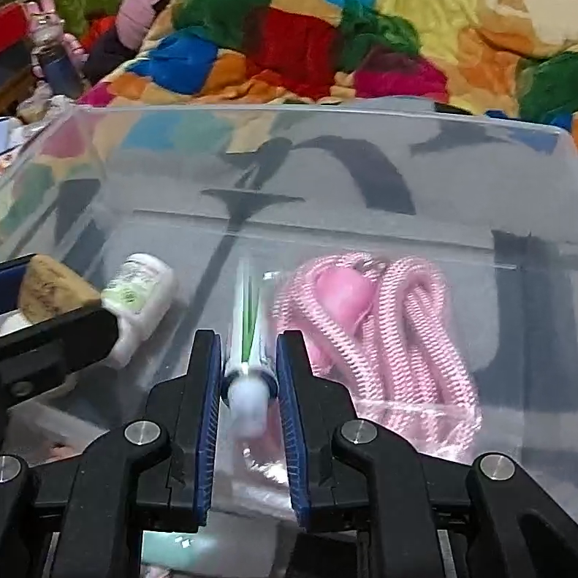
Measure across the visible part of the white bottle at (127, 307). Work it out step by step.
True size ≈ 2.8 cm
Endpoints: (103, 290), (154, 327)
Size in pixels = sqrt((154 - 103)^2 + (327 - 290)^2) = 63 px
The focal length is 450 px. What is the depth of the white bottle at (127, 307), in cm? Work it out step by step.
Depth = focal length * true size / size in pixels = 450 * 2.8 / 63 = 20.0 cm
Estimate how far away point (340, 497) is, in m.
0.067
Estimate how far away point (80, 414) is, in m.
0.187
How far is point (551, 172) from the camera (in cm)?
16.0
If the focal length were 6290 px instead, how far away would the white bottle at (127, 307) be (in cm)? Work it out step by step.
Depth = focal length * true size / size in pixels = 6290 * 2.8 / 63 = 279.6 cm
